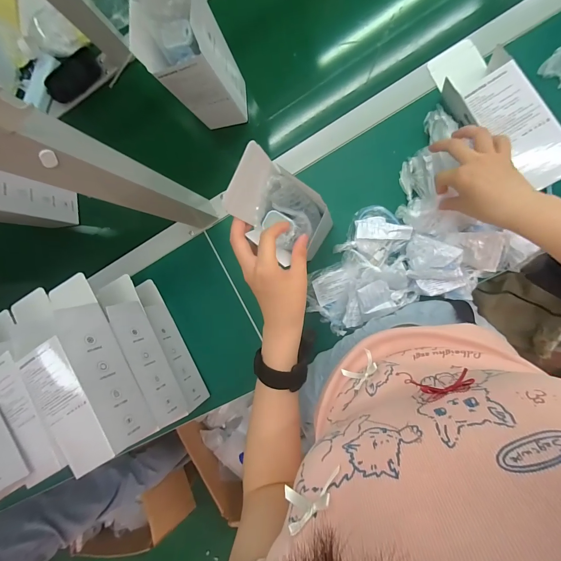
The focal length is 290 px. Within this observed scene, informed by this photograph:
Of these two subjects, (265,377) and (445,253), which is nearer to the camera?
(265,377)

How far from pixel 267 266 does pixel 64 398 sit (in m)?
0.30

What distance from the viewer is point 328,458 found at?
204mm

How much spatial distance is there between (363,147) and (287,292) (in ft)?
1.04

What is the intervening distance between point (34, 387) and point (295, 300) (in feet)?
1.12

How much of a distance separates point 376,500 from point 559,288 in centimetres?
31.1

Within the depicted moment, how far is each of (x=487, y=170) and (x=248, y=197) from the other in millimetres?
269

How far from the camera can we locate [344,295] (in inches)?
18.92

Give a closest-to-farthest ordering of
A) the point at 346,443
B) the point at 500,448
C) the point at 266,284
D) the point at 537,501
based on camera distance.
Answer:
the point at 537,501 → the point at 500,448 → the point at 346,443 → the point at 266,284

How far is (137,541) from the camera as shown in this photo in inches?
45.34

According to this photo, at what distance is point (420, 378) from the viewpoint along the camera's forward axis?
0.26 metres

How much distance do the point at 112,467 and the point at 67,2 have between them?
1111 mm

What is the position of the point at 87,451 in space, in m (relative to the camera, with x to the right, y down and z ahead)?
(-0.228, 0.202, 0.348)

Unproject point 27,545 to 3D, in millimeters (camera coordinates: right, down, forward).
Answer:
(-588, 614, 683)

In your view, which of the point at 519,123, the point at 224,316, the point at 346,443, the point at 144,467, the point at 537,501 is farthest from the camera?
the point at 144,467

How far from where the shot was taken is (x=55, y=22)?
534mm

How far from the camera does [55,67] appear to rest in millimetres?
573

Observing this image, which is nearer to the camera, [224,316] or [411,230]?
[411,230]

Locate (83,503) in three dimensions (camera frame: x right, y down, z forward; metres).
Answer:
(-0.552, 0.627, 0.827)

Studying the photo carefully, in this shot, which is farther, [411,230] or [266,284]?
[411,230]

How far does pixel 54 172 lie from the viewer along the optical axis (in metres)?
0.24

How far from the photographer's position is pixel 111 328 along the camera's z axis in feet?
1.39

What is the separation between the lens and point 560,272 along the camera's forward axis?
0.31m
